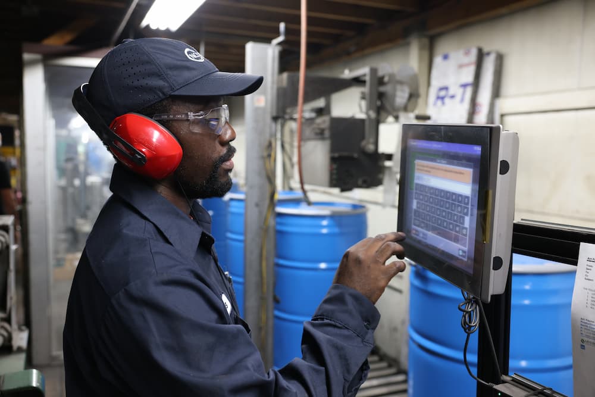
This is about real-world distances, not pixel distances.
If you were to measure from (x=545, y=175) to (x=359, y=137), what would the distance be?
993mm

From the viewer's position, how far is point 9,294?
304cm

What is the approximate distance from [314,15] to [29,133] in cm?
217

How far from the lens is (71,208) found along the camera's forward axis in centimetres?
429

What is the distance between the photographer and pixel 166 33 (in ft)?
13.5

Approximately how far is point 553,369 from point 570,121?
1.28 metres

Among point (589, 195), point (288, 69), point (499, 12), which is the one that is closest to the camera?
point (589, 195)

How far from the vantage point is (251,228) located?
9.10 feet

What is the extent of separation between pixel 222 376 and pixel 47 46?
11.0 feet

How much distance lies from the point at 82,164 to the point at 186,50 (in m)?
3.56

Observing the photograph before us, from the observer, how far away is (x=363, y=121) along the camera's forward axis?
2.73m

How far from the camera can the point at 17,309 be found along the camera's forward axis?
543 centimetres

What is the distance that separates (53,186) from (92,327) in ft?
10.6

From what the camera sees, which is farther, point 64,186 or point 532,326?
point 64,186

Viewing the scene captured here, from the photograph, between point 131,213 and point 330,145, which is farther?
point 330,145

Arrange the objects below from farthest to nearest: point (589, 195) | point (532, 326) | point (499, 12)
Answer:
1. point (499, 12)
2. point (589, 195)
3. point (532, 326)

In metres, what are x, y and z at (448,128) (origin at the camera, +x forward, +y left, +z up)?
(1.09, -0.34, 0.15)

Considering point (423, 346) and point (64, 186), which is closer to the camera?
point (423, 346)

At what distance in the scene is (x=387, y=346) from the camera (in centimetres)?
383

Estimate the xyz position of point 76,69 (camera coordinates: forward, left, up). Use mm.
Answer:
(3600, 1627, 946)

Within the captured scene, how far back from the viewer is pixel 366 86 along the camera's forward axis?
273cm

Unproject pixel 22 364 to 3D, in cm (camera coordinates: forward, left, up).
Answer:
(281, 158, -95)

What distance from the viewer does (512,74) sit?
109 inches
